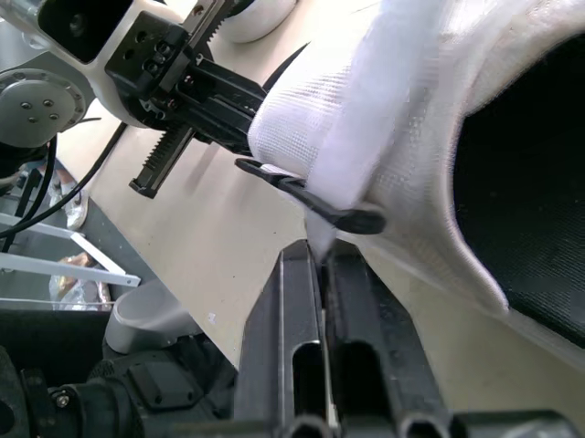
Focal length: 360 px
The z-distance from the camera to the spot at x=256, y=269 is 182 millimeters.
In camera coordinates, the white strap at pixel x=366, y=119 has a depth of 66 millimeters.
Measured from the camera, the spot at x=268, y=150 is 103 millimeters away.
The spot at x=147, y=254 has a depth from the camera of 233 millimeters.
